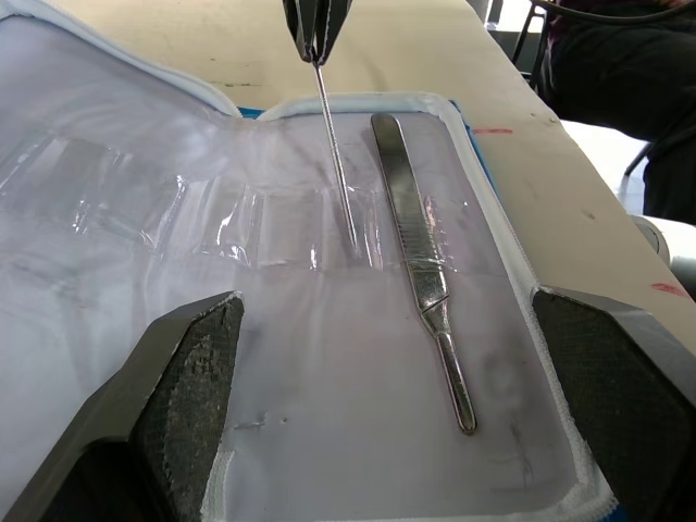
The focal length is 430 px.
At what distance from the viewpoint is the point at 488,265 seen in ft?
0.38

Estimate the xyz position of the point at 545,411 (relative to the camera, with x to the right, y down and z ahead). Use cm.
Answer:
(4.0, 3.1, 8.7)

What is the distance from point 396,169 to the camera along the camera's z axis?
0.480 ft

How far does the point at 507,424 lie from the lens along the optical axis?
8.5cm

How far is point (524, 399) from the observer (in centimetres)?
8.9

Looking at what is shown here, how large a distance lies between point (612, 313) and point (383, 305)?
49 millimetres

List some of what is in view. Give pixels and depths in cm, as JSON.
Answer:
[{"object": "flat silver instrument", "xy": [419, 261], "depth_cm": 11.6}]

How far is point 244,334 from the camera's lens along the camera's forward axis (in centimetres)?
9.7

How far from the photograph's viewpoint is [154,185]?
12.8cm

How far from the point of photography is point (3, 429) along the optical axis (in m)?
0.07

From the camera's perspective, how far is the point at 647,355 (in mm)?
63

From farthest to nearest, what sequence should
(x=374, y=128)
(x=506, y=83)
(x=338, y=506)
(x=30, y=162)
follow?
(x=506, y=83) → (x=374, y=128) → (x=30, y=162) → (x=338, y=506)

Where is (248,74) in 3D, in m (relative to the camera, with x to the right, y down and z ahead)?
(-0.052, -0.097, 0.220)

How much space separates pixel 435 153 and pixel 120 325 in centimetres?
11.5

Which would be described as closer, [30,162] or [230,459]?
[230,459]

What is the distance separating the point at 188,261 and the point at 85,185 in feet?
0.14

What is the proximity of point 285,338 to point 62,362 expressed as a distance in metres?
0.04

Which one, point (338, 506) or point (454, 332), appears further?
point (454, 332)
